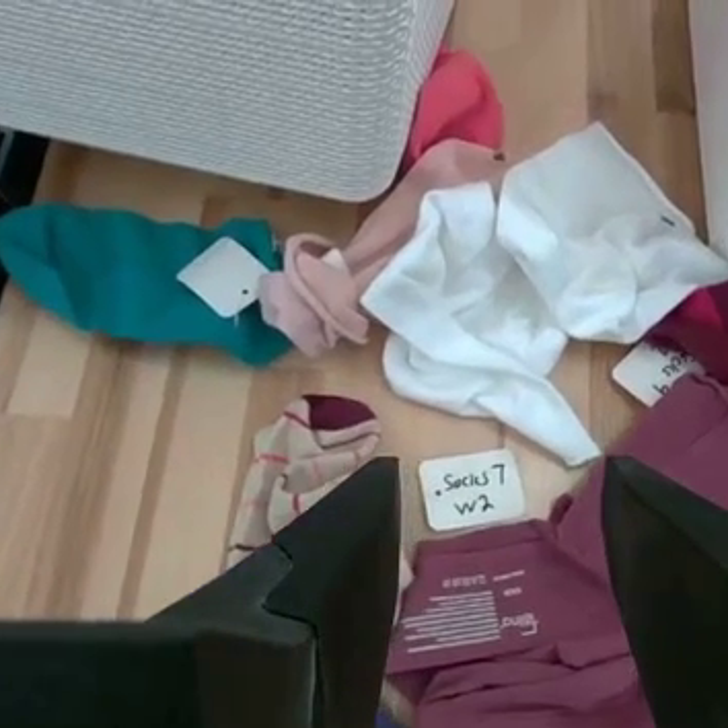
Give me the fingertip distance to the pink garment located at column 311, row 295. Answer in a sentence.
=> Measured from the fingertips, the pink garment located at column 311, row 295 is 21.9 cm away.
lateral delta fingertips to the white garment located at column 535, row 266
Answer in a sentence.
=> To be in line with the white garment located at column 535, row 266, the fingertips should slide 3.9 cm to the right.
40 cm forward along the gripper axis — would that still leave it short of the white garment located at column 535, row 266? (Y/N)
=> N
